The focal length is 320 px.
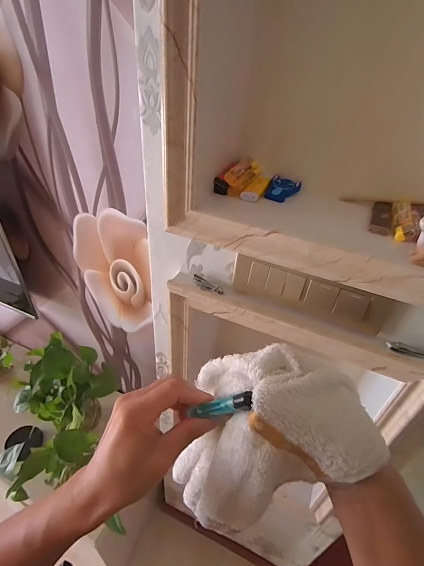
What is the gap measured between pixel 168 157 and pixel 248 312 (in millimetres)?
221

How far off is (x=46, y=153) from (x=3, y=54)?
15.8 centimetres

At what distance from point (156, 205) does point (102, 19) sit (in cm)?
26.9

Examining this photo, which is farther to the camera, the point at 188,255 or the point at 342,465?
the point at 188,255

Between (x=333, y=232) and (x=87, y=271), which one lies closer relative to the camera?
(x=333, y=232)

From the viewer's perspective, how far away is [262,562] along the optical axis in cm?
103.1

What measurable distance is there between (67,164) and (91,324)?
1.524 ft

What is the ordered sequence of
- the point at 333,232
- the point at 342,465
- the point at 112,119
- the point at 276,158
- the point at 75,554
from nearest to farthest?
1. the point at 342,465
2. the point at 333,232
3. the point at 276,158
4. the point at 112,119
5. the point at 75,554

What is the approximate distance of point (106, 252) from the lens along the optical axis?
0.715m

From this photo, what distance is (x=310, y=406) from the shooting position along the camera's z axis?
22.5 cm

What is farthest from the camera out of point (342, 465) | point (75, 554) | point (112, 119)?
point (75, 554)

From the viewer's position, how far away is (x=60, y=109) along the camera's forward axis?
555mm

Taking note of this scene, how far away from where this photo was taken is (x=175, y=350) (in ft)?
1.779

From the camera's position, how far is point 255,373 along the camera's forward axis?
238mm

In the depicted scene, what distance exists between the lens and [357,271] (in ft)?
1.128

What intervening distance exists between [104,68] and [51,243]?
0.449 m

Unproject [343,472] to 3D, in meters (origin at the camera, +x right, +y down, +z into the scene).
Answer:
(0.094, 0.135, 0.226)

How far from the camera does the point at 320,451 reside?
0.224 meters

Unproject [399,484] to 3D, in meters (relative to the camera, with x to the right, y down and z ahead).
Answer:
(0.143, 0.154, 0.242)

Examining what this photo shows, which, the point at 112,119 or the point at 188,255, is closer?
the point at 188,255

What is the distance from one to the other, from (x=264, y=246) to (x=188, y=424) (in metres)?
0.209

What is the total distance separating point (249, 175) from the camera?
0.438 m

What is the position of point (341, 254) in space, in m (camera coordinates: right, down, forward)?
(0.140, -0.031, 0.344)
